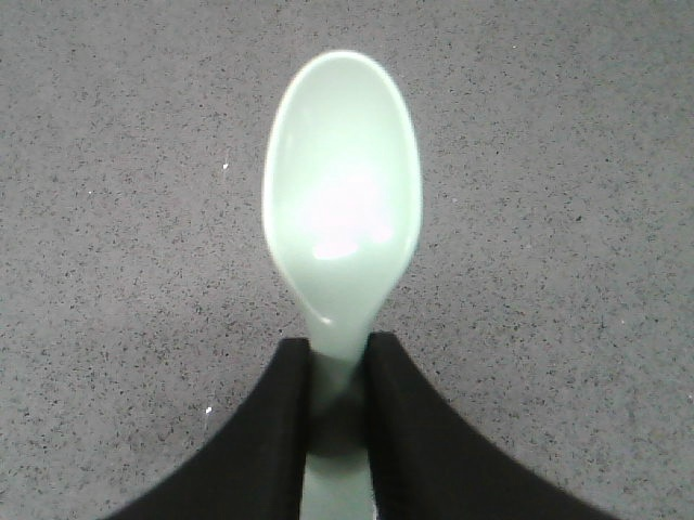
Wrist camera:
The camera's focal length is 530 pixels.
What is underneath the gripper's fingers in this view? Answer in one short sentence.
A speckled grey surface is underneath the gripper's fingers.
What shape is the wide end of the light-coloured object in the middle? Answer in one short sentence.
The wide end is oval and narrows towards the handle.
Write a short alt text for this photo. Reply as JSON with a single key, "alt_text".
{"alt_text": "A pale mint-green spoon between dark gripper fingers, seen against a speckled grey surface."}
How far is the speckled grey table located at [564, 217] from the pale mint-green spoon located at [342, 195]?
0.376 meters.
